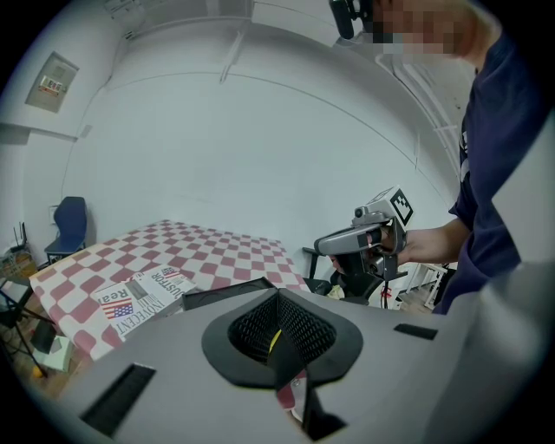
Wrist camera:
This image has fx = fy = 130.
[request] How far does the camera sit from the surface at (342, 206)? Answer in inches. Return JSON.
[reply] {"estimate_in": 45.5}
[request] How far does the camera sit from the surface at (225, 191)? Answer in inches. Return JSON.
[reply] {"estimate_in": 37.7}
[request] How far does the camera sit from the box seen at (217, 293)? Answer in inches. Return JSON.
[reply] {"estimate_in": 11.3}
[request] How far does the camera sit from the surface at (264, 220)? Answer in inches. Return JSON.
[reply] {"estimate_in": 41.6}
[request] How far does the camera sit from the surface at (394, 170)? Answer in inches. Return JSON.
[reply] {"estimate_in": 47.4}
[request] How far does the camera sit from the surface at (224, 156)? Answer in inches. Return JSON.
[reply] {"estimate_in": 35.5}
